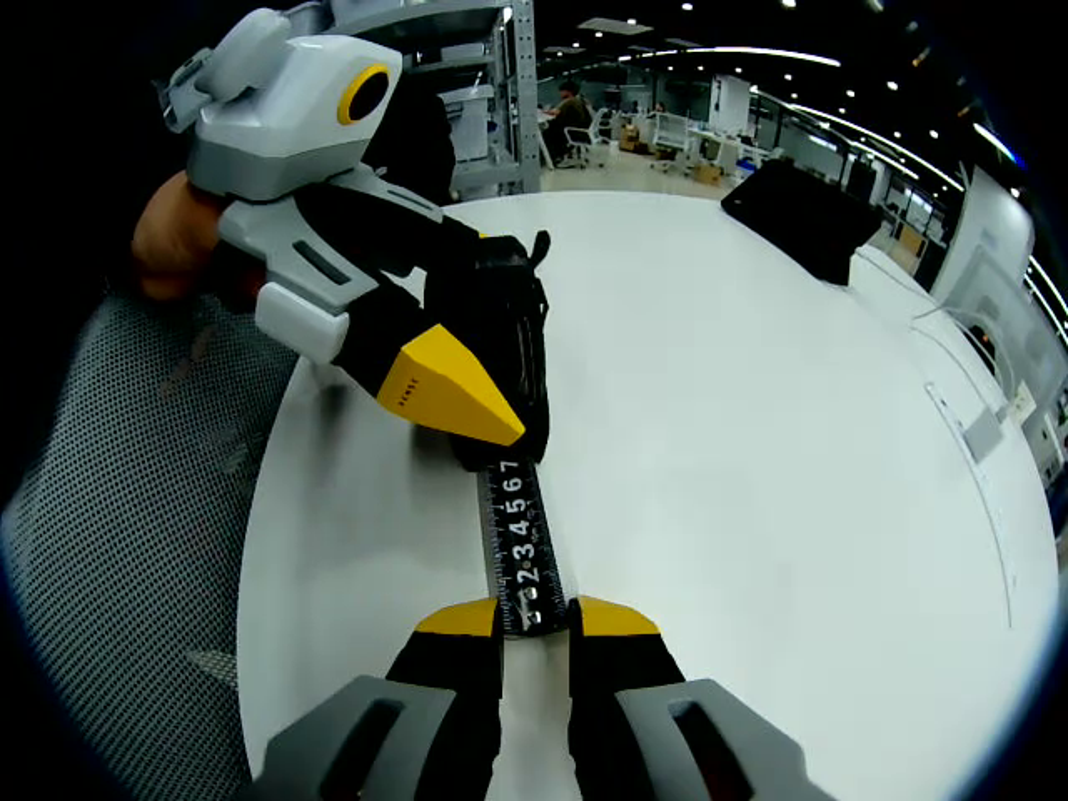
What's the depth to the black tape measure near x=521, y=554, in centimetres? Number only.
11.8
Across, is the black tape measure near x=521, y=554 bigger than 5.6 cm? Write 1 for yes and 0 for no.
0
